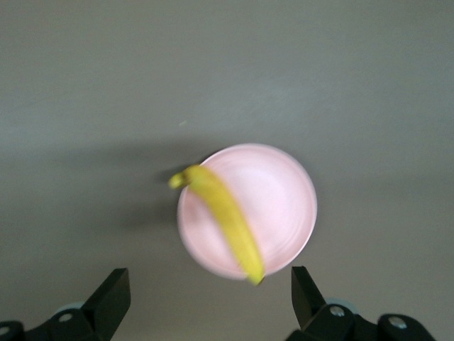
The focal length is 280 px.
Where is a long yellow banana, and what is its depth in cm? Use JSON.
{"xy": [203, 182], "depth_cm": 39.0}
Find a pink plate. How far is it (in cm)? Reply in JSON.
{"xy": [272, 187], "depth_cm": 40.9}
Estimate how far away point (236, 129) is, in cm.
40.2
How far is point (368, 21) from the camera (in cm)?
38.7
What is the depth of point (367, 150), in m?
0.415
